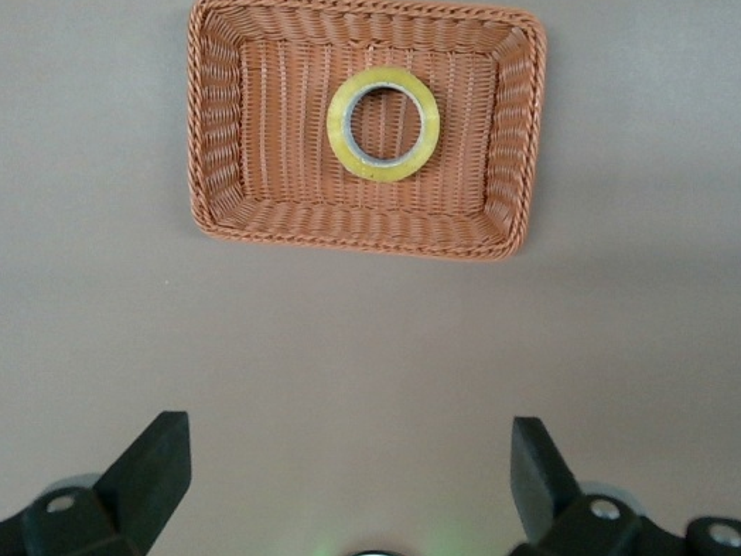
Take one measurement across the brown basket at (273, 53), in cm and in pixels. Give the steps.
Real size ≈ 34.4 cm
Opposite edges: (190, 111), (538, 137)
Size in the image = √((538 − 190)² + (137 − 111)²) = 349 px
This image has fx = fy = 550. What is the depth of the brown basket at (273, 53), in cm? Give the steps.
Distance from the camera = focal length × real size ÷ size in the image = 550 × 34.4 ÷ 349 = 54.2 cm
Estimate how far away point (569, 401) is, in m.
0.657
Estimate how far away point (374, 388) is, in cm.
66.4
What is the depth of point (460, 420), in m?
0.668
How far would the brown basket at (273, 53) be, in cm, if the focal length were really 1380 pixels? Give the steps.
Distance from the camera = focal length × real size ÷ size in the image = 1380 × 34.4 ÷ 349 = 136.0 cm
